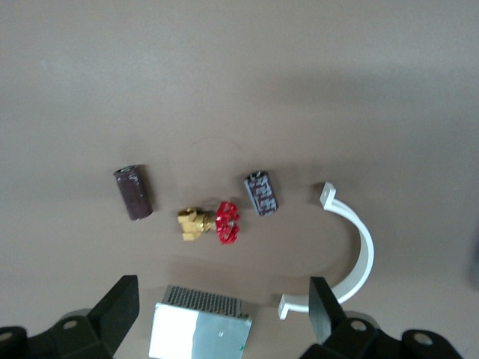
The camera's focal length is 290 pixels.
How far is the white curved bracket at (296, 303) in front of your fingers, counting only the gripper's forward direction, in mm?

224 mm

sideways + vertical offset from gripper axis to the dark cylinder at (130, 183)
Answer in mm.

120 mm left and 46 mm up

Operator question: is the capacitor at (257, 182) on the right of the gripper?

Yes

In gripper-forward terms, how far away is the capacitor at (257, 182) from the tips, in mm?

170 mm

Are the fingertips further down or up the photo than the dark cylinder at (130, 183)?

Down

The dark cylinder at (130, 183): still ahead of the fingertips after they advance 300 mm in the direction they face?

No

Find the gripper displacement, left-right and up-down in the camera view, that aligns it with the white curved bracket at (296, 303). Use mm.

85 mm right and 124 mm down

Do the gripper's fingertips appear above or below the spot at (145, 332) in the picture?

Above

